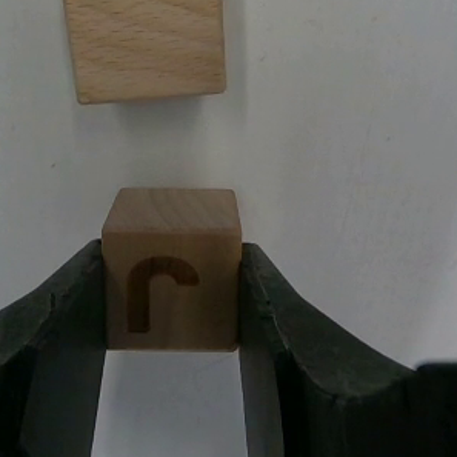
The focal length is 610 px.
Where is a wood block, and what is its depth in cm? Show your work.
Pixel: (143, 2)
Endpoints: (67, 24), (222, 13)
Apparent size = sqrt((222 - 67)**2 + (24 - 13)**2) = 155 px
Physical size ~ 2.9 cm
Depth = focal length * physical size / apparent size = 610 * 2.9 / 155 = 11.4 cm
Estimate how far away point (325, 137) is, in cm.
15.6
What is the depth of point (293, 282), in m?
0.173
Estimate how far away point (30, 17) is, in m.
0.140
